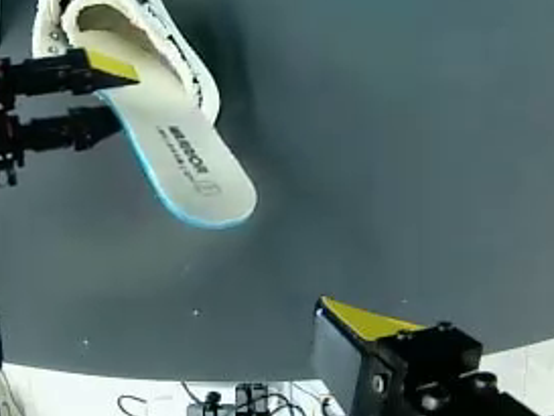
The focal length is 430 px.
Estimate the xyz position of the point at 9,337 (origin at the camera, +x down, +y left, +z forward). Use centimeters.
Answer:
(15.8, 29.0, 40.0)

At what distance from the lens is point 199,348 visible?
363 mm

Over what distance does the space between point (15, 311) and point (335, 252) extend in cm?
34.3

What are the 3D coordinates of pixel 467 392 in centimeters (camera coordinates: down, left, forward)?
(3.6, -3.9, 7.2)

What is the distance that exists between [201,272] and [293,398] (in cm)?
78.0

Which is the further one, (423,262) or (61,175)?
(61,175)

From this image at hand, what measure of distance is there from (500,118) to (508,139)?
1.8cm

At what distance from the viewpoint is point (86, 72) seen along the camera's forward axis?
248mm

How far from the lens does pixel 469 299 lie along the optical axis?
1.071ft

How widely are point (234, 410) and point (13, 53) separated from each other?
0.914m

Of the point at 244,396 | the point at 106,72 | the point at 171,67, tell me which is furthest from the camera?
the point at 244,396

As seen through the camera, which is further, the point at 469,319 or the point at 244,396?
the point at 244,396

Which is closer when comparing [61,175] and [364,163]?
[364,163]

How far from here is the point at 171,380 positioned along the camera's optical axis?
14.47 inches

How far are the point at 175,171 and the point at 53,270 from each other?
0.752 feet

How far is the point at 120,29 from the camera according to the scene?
0.318m

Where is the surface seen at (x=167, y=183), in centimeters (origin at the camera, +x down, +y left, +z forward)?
(-1.4, 6.4, 24.4)

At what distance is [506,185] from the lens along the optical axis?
32.2 cm

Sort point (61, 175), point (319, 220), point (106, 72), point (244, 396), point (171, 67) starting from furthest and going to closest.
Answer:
point (244, 396) > point (61, 175) > point (319, 220) > point (171, 67) > point (106, 72)

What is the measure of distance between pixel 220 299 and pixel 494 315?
0.239m

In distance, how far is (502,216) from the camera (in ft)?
1.059

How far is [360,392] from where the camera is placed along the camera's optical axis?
0.092 m

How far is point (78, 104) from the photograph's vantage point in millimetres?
388
